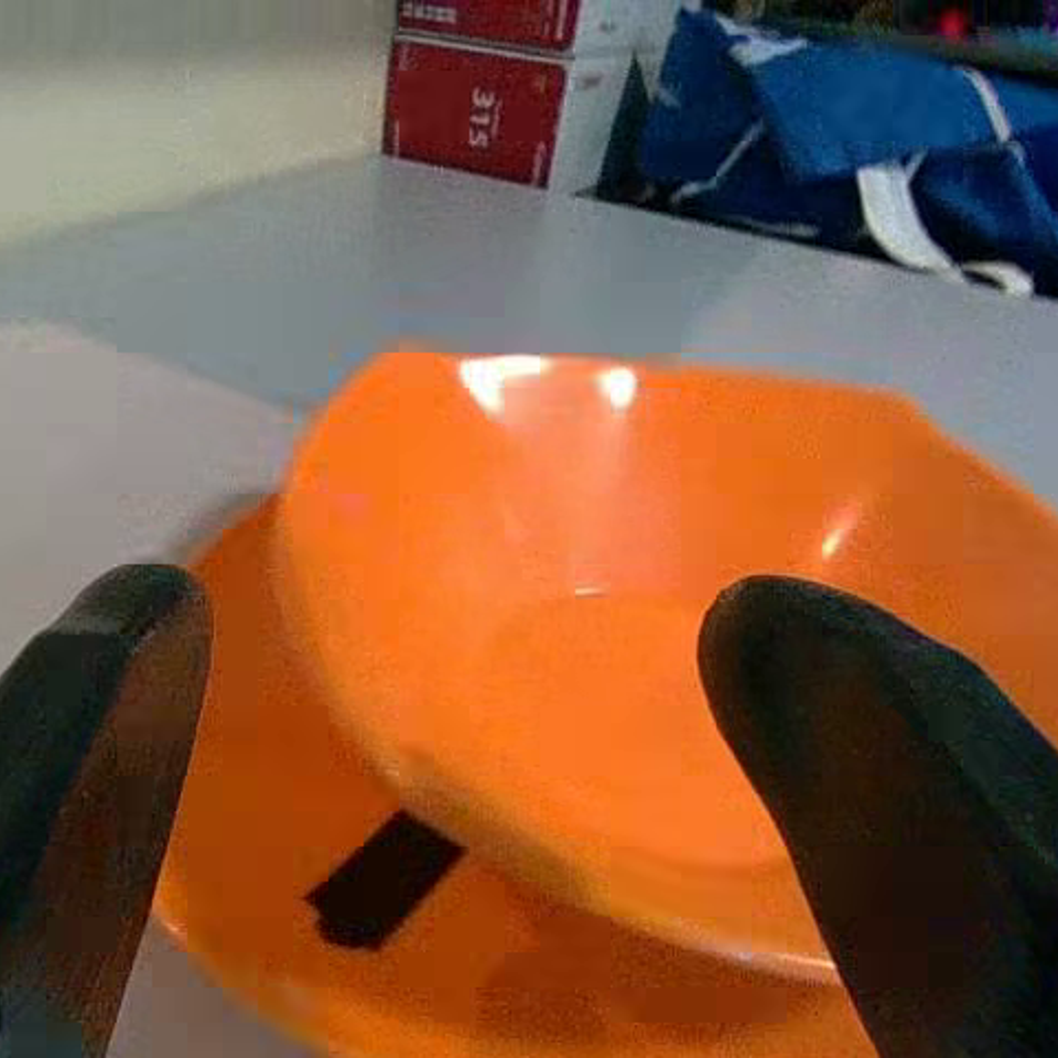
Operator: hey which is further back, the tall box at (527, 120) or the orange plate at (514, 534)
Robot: The tall box
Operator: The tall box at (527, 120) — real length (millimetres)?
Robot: 195 millimetres
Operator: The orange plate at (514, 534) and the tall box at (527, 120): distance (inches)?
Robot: 22.6 inches
